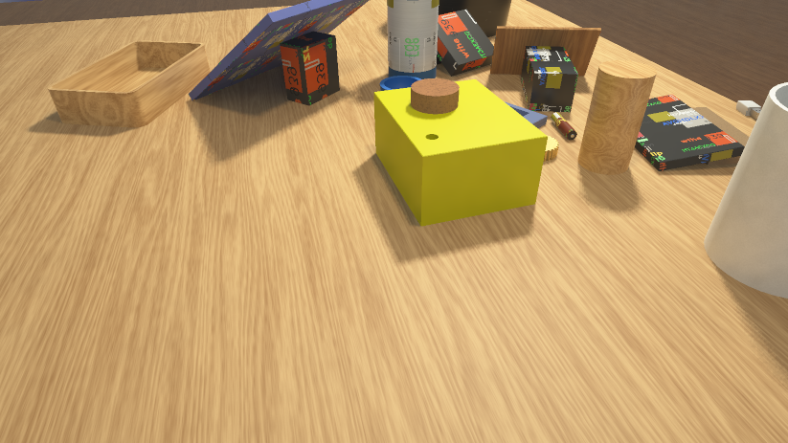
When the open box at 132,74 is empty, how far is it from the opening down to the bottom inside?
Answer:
34 millimetres
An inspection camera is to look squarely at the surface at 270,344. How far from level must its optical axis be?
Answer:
90°
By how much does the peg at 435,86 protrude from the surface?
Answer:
15 millimetres
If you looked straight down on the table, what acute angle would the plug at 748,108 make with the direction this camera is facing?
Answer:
1°
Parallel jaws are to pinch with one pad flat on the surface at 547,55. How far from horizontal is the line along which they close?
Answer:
90°
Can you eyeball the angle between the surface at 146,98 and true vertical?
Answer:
0°
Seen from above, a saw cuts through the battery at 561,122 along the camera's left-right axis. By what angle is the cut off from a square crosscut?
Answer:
6°
